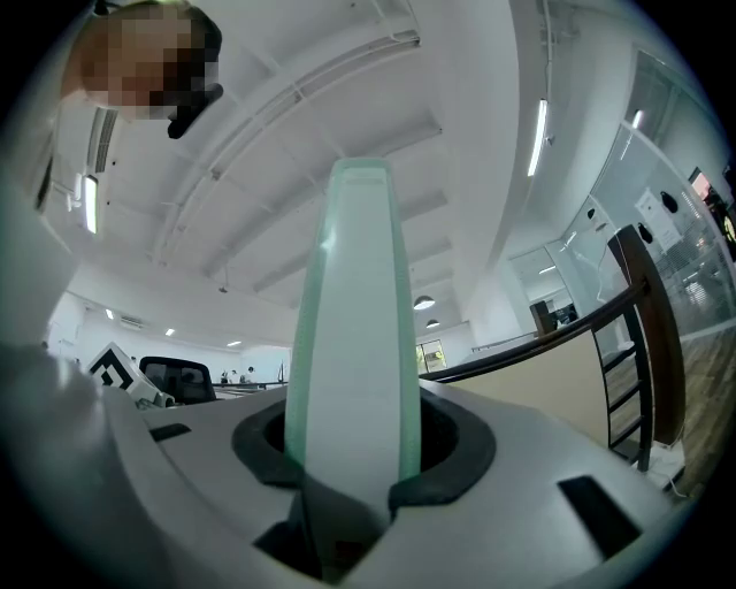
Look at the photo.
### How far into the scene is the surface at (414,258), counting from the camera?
Approx. 4131 mm.

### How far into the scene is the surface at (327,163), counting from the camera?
Approx. 2067 mm.

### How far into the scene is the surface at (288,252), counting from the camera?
Approx. 3476 mm.

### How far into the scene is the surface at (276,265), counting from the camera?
Approx. 3741 mm.

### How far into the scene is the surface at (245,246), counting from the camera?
Approx. 2845 mm.

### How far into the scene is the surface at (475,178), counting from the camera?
Approx. 1623 mm.

